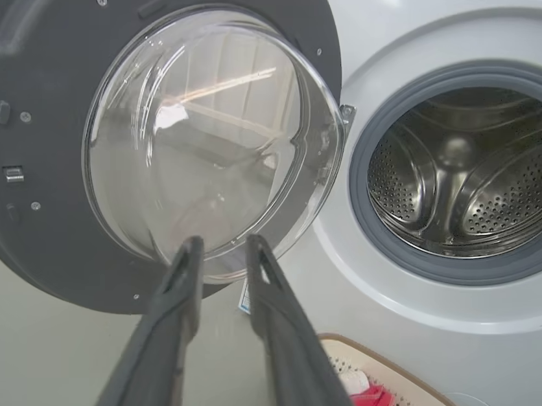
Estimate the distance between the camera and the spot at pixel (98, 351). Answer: 55.7 cm
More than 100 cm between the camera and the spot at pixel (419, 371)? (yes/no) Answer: No
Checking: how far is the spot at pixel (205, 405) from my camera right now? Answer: 53.8 cm
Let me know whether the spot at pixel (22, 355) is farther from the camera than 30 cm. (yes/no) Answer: Yes
